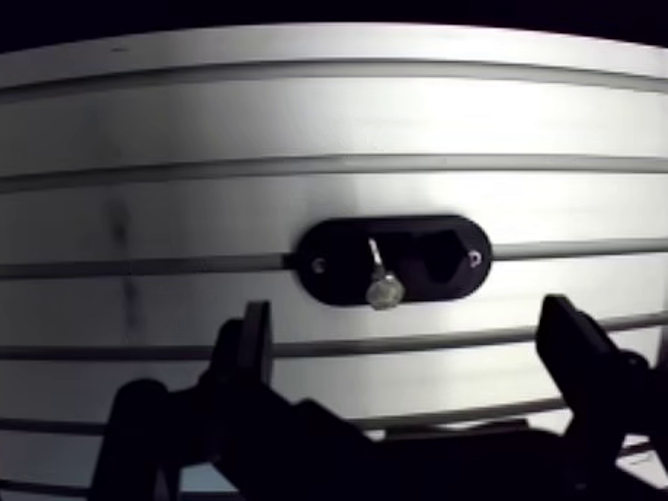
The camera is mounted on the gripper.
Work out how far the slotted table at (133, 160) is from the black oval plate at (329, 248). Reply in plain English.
Looks like 11.1cm.

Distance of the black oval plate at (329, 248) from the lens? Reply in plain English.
Close to 28.2cm.

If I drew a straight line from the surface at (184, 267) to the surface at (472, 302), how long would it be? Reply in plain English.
I'd say 15.9cm.

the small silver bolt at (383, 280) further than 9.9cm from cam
yes

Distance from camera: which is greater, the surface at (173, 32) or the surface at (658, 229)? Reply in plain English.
I think the surface at (658, 229).

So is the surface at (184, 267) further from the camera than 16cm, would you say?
yes

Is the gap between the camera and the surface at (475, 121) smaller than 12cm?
no

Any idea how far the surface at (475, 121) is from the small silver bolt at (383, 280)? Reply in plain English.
It comes to 10.5cm.

